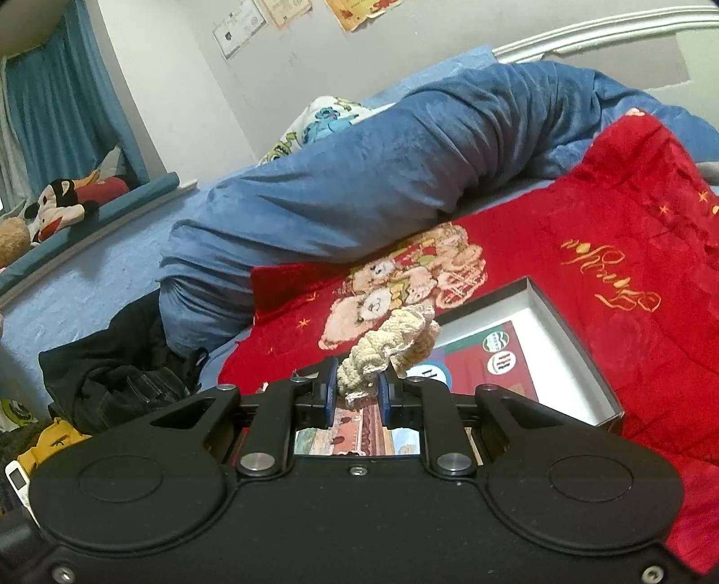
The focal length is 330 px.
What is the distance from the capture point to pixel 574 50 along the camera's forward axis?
0.712 meters

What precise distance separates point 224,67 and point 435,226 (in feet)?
4.286

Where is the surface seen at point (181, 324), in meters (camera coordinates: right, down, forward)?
(-0.424, 0.100, 0.726)

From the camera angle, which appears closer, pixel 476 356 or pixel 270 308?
pixel 476 356

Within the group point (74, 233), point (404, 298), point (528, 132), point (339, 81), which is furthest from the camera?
point (339, 81)

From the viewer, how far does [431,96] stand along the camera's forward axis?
59.7cm

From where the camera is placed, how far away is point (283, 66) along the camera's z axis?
115.3cm

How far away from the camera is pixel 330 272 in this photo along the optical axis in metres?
0.734

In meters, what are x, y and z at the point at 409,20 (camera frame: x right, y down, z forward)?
(0.181, -0.911, 0.892)

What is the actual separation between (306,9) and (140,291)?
121.0 centimetres

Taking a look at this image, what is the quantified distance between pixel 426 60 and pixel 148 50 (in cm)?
119.3

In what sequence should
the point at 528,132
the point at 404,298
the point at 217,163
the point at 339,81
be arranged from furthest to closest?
the point at 217,163 > the point at 339,81 > the point at 528,132 > the point at 404,298

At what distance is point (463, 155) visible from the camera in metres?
0.617

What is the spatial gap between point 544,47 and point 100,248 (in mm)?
1554

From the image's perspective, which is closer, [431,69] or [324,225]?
[324,225]

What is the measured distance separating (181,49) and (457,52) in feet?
4.067

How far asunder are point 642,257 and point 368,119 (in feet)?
1.839

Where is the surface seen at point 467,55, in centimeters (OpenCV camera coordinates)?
(36.5, -75.9, 88.5)

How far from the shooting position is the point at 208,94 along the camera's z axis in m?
1.254

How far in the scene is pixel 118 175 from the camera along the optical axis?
1.038 m

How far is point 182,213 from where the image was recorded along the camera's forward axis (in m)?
1.097

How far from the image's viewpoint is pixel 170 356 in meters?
0.740

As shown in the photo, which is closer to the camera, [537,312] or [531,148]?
[537,312]
